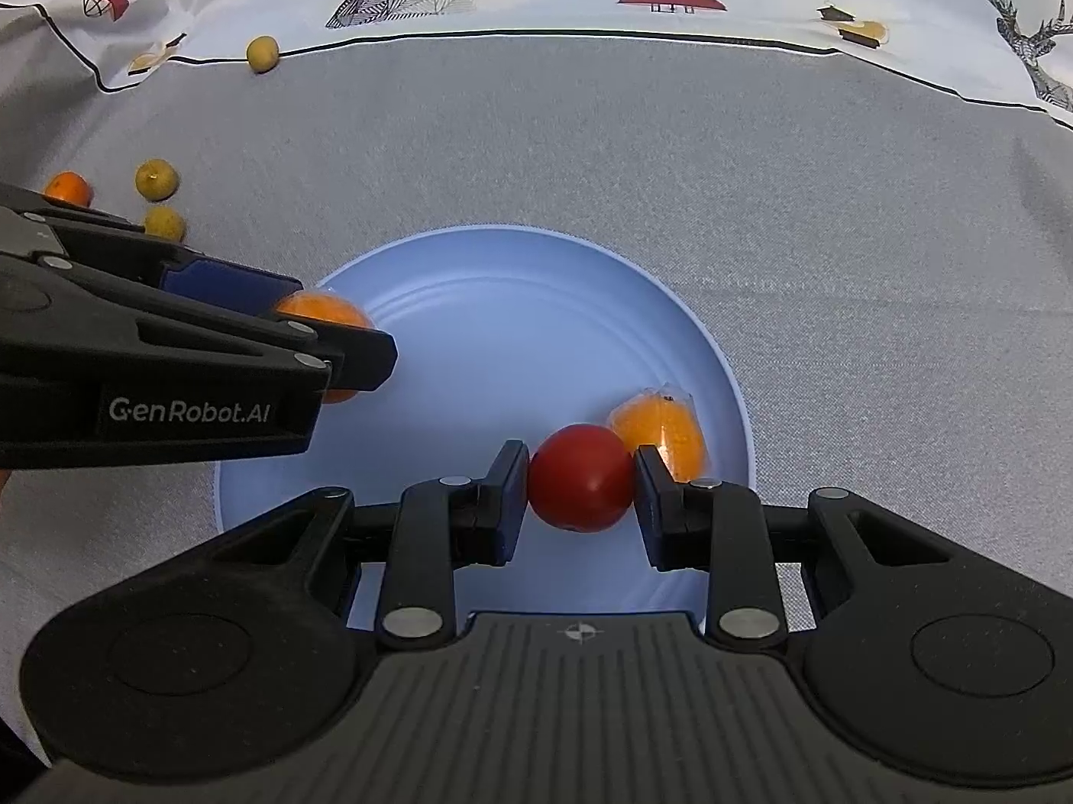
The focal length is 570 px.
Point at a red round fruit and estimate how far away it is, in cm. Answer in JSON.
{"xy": [580, 474], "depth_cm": 13.1}
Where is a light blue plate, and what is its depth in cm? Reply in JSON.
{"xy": [521, 333], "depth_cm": 23.5}
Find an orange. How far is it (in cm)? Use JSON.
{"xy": [309, 298], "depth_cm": 16.6}
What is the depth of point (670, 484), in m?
0.11
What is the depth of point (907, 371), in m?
0.23
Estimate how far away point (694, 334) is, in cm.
21.5
